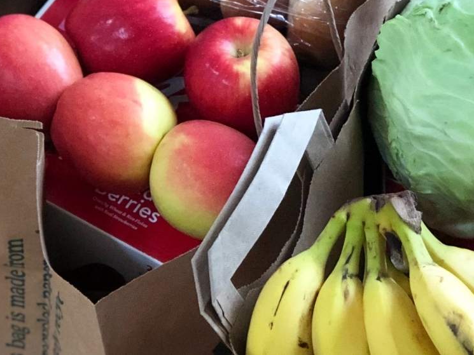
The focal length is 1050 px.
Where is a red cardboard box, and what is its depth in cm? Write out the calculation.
Pixel: (116, 213)
Opposite edges: (45, 173), (186, 251)
Span in the image = √((186 - 45)² + (251 - 173)²) = 161 px
Actual span ≈ 11.5 cm
Distance from the camera = focal length · actual span / span in the image = 1050 · 11.5 / 161 = 75.0 cm
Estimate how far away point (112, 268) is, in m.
0.764
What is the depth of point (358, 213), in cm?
58.1
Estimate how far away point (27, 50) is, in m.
0.739
